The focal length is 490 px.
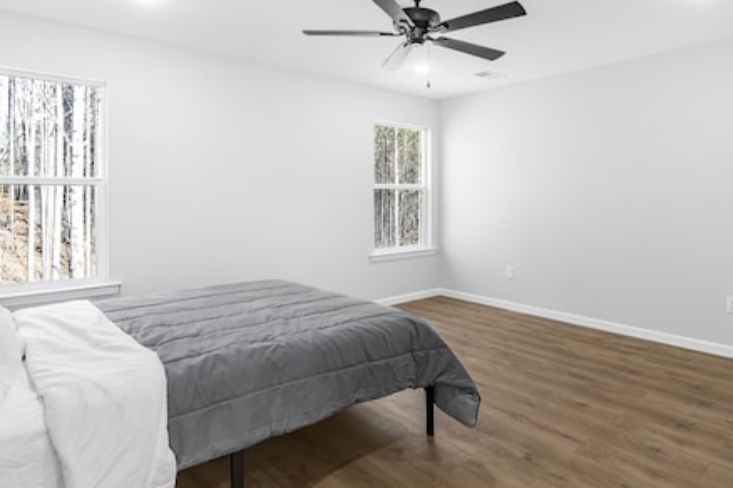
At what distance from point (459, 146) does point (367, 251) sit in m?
1.75

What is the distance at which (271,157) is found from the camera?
4804 millimetres

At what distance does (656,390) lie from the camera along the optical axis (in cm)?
319

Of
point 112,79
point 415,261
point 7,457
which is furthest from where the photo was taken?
point 415,261

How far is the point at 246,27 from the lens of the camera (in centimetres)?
368

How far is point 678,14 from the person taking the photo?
3062 millimetres

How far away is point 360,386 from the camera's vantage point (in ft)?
7.93

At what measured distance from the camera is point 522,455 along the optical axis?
249 cm

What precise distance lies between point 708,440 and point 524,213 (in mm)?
3051

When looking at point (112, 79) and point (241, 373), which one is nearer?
point (241, 373)

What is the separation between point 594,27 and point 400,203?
315cm

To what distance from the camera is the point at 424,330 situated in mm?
2697

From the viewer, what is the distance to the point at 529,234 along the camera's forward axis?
5.21m

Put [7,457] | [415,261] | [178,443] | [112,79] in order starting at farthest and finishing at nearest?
[415,261], [112,79], [178,443], [7,457]

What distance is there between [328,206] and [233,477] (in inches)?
136

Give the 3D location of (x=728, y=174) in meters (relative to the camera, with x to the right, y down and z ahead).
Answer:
(2.93, -0.56, 3.62)

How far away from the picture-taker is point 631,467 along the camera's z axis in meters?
2.33

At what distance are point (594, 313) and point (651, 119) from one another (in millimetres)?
1934

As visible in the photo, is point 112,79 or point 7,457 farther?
point 112,79

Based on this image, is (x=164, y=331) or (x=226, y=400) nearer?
(x=226, y=400)

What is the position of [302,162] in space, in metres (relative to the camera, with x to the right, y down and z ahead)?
(-0.63, -0.84, 5.02)

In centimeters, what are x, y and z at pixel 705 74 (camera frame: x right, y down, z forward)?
(282, -141, 367)

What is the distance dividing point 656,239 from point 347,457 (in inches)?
130
